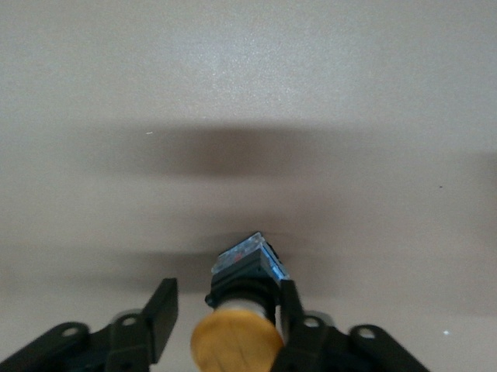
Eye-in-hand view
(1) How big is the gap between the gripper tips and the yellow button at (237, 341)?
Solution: 50 mm.
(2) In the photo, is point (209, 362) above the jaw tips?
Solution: No.
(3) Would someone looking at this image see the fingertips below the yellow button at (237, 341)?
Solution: No.
